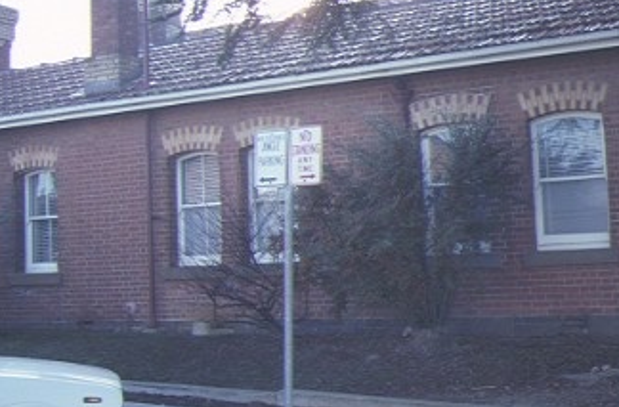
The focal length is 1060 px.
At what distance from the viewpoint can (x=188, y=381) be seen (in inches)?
504

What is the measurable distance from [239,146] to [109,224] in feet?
8.94

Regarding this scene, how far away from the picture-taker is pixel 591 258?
42.0 feet

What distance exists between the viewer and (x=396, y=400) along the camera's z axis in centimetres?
1084

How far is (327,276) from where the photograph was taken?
12970 mm

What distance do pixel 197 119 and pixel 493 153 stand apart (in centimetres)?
532

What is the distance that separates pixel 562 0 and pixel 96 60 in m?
7.91

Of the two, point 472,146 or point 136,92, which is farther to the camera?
point 136,92

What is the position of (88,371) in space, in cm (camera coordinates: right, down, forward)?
(-178, 135, 860)

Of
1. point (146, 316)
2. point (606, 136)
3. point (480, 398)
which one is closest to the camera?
point (480, 398)

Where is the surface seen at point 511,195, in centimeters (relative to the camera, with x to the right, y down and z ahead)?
(246, -9, 1283)

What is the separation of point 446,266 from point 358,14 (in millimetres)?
3954

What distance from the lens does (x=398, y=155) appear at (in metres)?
12.6

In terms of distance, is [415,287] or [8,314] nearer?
[415,287]

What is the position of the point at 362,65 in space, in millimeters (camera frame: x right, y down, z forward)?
(711, -1861, 14225)

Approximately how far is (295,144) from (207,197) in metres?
8.03

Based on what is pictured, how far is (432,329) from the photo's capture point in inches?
508

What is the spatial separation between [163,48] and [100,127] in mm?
3308

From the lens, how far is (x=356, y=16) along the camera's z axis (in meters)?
9.69

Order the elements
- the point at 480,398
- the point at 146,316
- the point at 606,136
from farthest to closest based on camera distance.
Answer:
the point at 146,316, the point at 606,136, the point at 480,398

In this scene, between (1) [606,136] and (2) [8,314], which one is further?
(2) [8,314]

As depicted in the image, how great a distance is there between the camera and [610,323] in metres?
12.7

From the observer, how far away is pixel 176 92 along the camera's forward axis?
1590 centimetres
